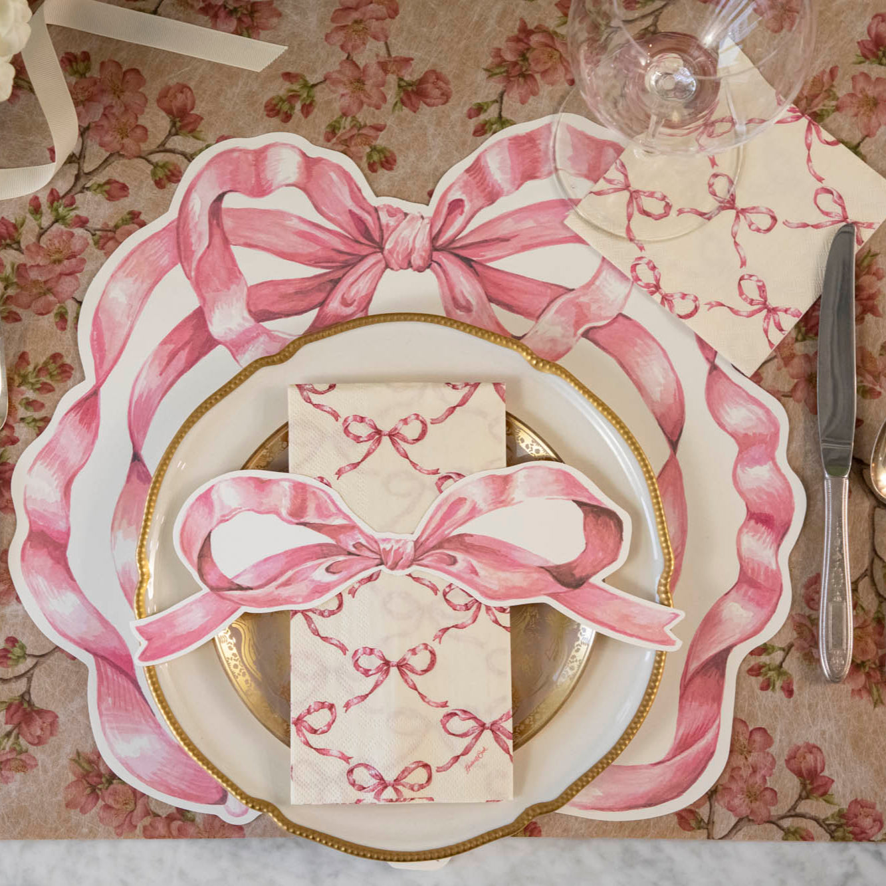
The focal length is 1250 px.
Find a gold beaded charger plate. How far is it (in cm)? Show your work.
Pixel: (591, 694)
Opposite edges: (391, 314), (423, 859)
Apparent span = √((423 − 391)² + (859 − 314)²) = 546 px
Actual span ≈ 27.0 cm
Distance from the camera = focal length × actual span ÷ apparent span = 1250 × 27.0 ÷ 546 = 61.8 cm
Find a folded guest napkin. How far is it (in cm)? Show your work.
Pixel: (399, 630)
Opposite edges: (391, 385), (402, 800)
Apparent span = √((402 − 391)² + (800 − 385)²) = 415 px
Actual span ≈ 20.2 cm
Distance from the camera = focal length × actual span ÷ apparent span = 1250 × 20.2 ÷ 415 = 60.8 cm
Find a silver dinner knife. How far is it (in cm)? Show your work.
Pixel: (835, 447)
Opposite edges: (835, 681), (846, 224)
Apparent span = √((846 − 835)² + (681 − 224)²) = 457 px
Actual span ≈ 23.3 cm
Distance from the camera = focal length × actual span ÷ apparent span = 1250 × 23.3 ÷ 457 = 63.7 cm
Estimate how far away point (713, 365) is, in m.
0.653
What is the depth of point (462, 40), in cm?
66.5
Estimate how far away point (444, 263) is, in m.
0.653
